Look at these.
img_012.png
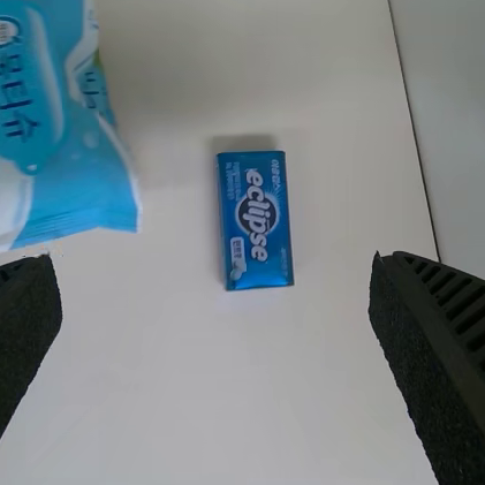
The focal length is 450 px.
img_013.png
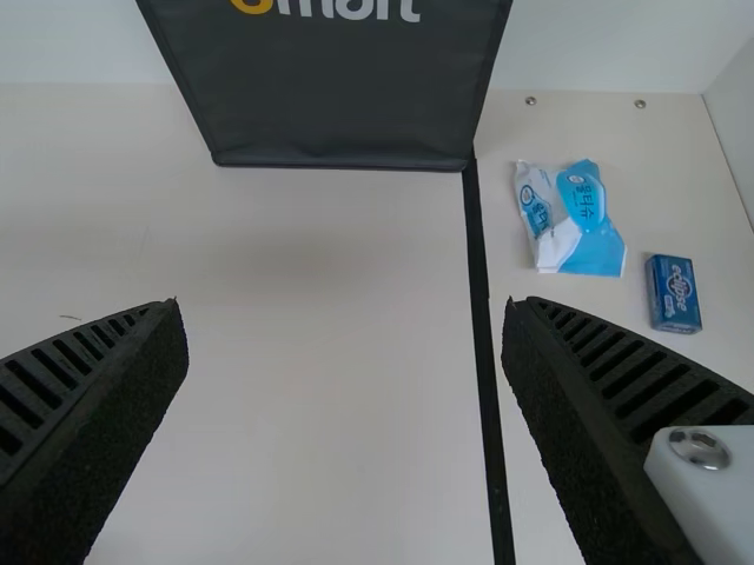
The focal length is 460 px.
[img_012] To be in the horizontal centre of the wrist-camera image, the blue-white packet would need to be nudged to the right.
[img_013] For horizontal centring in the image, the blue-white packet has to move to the left.
